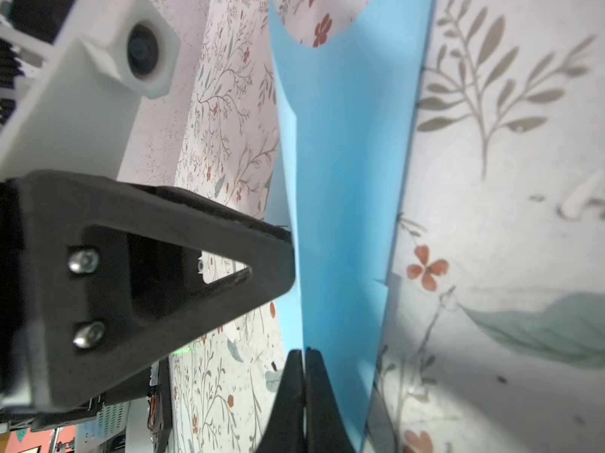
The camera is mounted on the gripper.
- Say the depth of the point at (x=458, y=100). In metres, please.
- 0.074 metres.
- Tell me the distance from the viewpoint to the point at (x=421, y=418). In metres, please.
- 0.074 metres.
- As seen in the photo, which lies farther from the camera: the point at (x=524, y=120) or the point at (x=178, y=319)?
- The point at (x=178, y=319).
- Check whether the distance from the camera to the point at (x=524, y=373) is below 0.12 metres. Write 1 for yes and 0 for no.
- 1
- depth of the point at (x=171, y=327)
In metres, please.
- 0.082 metres.
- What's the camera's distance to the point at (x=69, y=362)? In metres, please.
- 0.075 metres.
